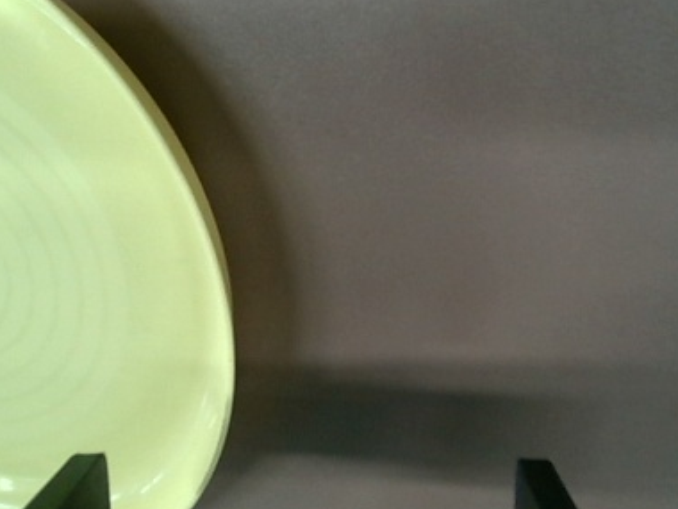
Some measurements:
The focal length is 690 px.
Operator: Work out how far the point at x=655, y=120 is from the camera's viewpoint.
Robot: Looks like 129 mm.
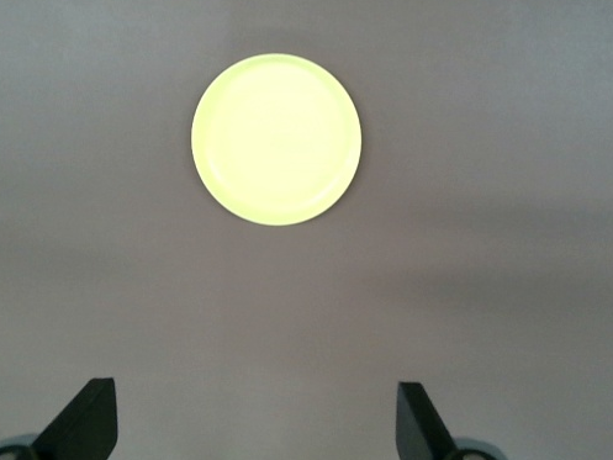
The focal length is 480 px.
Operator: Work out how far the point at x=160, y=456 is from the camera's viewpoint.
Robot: Looks like 657 mm.
